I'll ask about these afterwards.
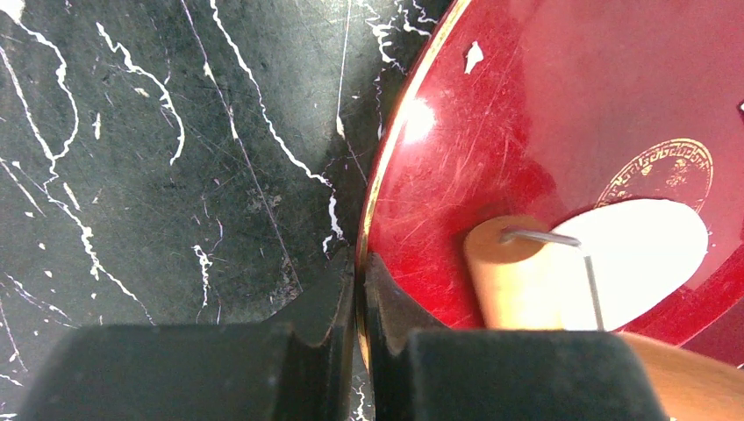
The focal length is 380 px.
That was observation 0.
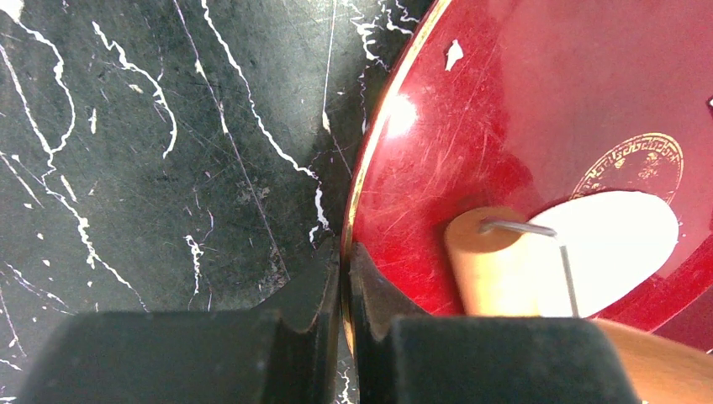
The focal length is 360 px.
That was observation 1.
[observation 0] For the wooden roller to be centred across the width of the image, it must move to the left.
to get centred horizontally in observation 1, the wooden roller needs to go left.
